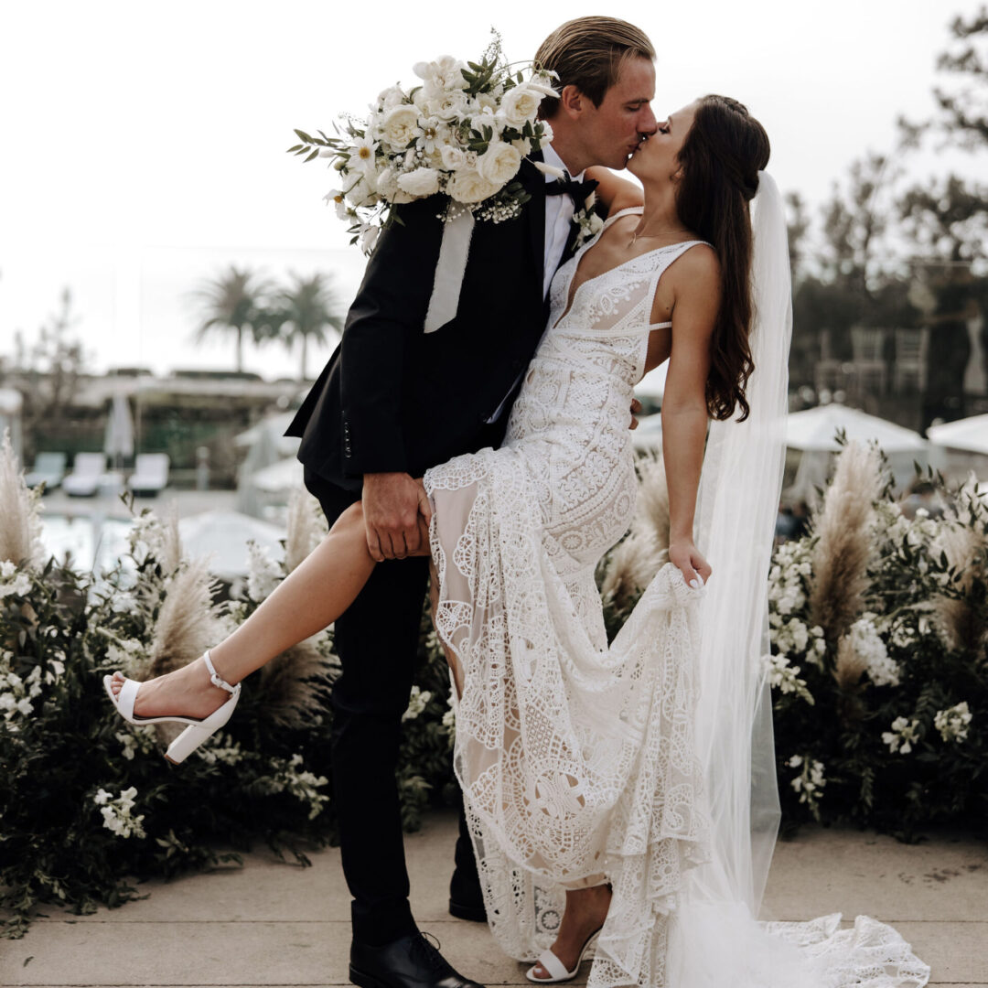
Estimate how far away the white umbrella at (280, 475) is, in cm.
669.9
